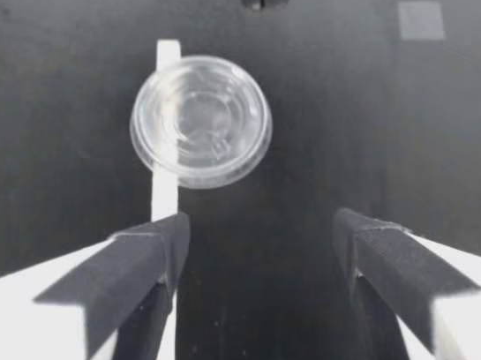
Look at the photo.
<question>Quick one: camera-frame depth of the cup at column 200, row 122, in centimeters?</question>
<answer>The camera sees the cup at column 200, row 122 at a depth of 21.0 centimeters.</answer>
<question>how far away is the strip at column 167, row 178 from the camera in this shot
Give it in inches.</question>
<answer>In this image, the depth of the strip at column 167, row 178 is roughly 8.2 inches.</answer>
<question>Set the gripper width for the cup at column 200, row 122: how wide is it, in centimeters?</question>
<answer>The width across the cup at column 200, row 122 works out to 5.2 centimeters.</answer>
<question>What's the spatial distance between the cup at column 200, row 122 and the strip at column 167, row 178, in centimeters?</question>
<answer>The segment joining the cup at column 200, row 122 and the strip at column 167, row 178 has a length of 2.4 centimeters.</answer>
